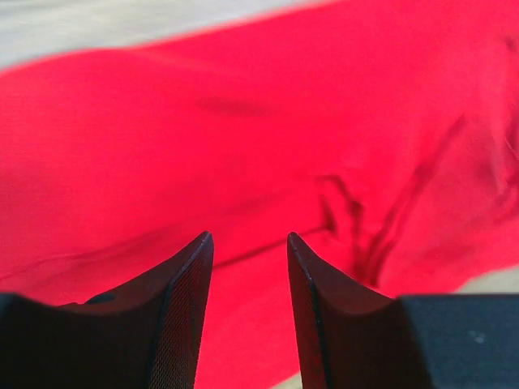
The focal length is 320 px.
> How far back from the lens is the red cloth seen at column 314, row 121? A rough figure will do. Write numbers in words.
Twenty-one centimetres
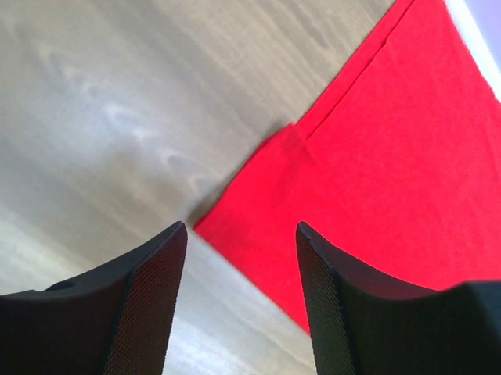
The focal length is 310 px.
> How far back from the lens is the red cloth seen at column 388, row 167? A rough figure will do. Write numbers in words.
Thirty-one centimetres
